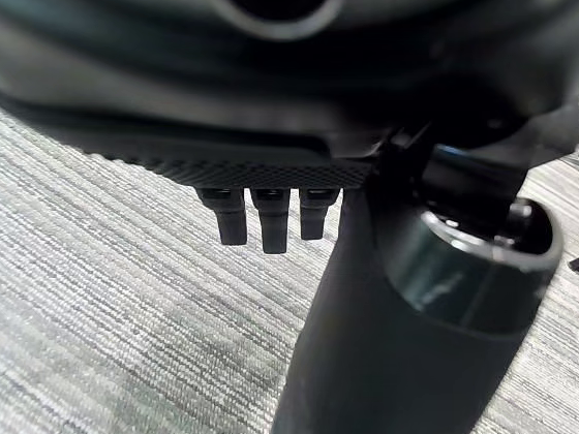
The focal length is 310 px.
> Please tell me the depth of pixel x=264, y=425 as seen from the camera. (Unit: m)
0.196 meters.
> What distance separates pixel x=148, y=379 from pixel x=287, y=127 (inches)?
~7.6 inches
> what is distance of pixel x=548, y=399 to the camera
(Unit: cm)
29.1 centimeters or so.
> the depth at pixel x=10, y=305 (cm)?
That's 19.1 centimeters.
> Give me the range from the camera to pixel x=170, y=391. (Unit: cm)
About 19.1 centimeters.
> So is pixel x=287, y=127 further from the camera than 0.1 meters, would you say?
Nope
